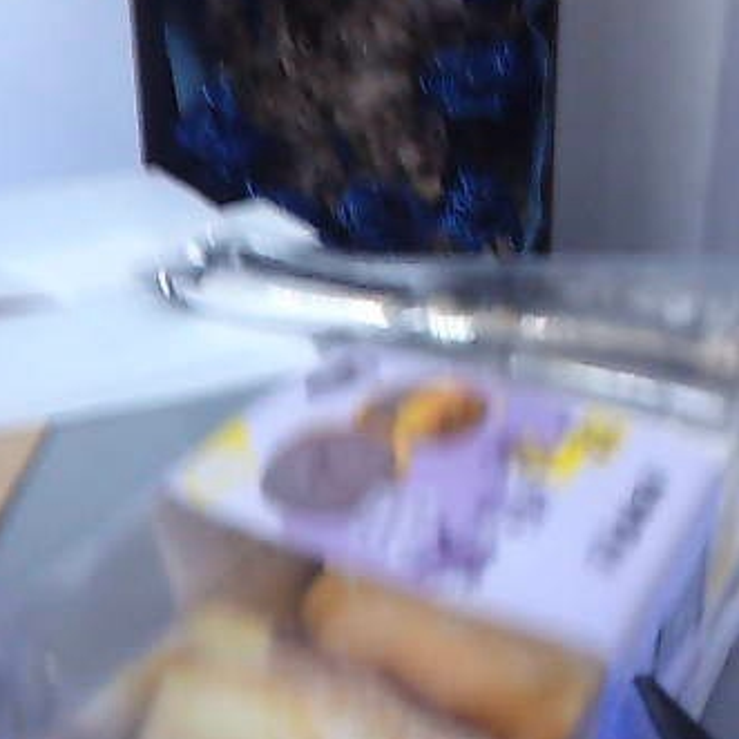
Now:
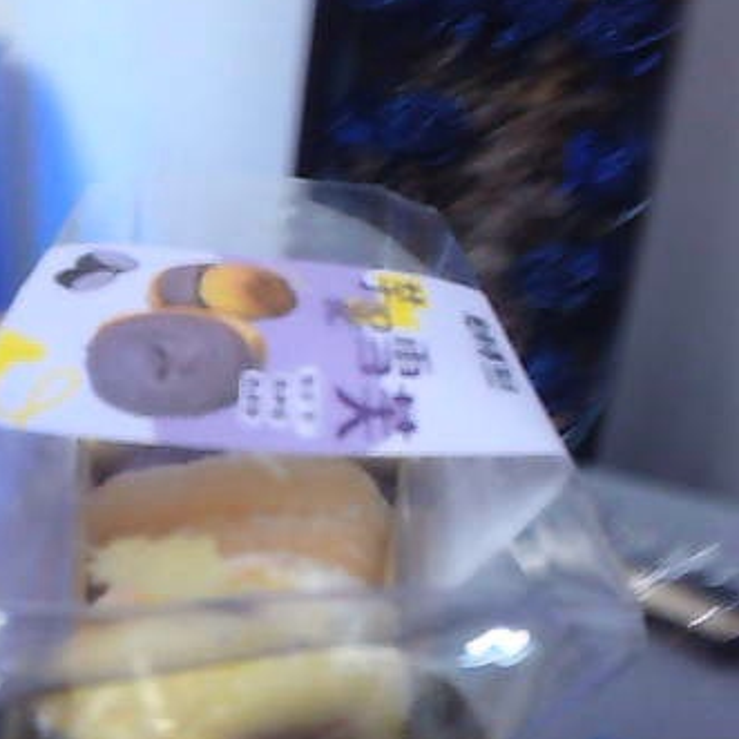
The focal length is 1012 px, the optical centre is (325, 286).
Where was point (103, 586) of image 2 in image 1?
moved
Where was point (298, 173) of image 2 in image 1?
[138, 23]
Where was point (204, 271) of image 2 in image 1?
moved
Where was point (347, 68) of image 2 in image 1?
out of view
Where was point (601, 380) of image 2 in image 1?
[536, 193]
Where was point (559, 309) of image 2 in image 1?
[475, 121]
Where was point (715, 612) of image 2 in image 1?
out of view
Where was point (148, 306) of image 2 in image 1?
moved
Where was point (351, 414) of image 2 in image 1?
moved
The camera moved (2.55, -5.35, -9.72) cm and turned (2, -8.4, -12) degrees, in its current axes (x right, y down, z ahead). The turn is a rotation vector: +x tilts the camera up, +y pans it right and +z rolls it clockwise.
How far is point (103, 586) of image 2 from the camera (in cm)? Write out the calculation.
In image 1: it moved, so can't triangulate
Estimated depth ≈ 8.9 cm
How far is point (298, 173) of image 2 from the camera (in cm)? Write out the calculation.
In image 1: (138, 23)
Lens distortion: small
Corrected for the turn = (138, 23) rotated by (-2, 8.4, 12) degrees = (342, 46)
Disparity in y = 46 - 173 = -127 px
Pixels from centre = 46 - 286 = -240 px
Depth = (focal length * move down - pixels from centre * move ahead) / disparity = (1012 * (-5.35) - (-240) * (-9.72)) / (-127) = (-5414.2 - 2332.8) / (-127) = -7747 / (-127) = 61.0 cm
